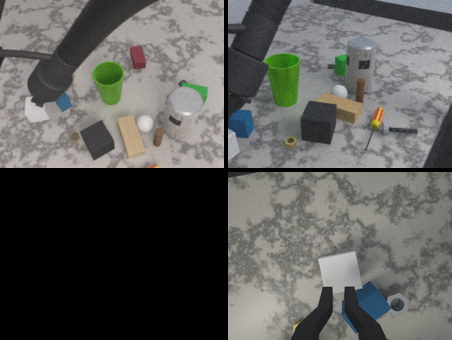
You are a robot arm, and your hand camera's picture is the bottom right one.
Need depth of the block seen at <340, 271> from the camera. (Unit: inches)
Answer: 5.4 inches
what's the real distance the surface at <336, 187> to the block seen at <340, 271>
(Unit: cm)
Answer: 13.5 centimeters
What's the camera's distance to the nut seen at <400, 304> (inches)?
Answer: 6.9 inches
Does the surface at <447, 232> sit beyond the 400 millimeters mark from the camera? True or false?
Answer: false
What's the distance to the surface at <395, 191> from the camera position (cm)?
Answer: 17.6 centimeters
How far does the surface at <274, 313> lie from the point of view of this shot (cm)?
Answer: 19.2 centimeters
